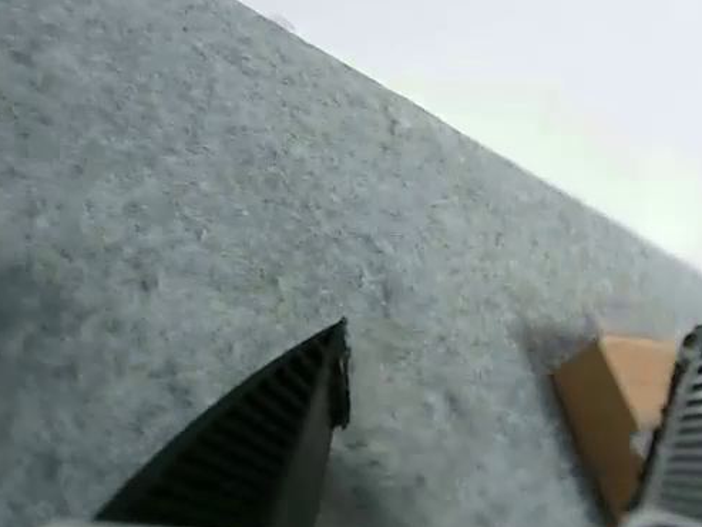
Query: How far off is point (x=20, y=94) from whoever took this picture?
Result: ~27.4 centimeters
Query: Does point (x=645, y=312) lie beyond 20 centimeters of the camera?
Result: Yes
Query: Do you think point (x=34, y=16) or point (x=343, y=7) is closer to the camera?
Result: Point (x=34, y=16)
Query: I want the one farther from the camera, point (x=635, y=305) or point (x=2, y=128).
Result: Point (x=635, y=305)
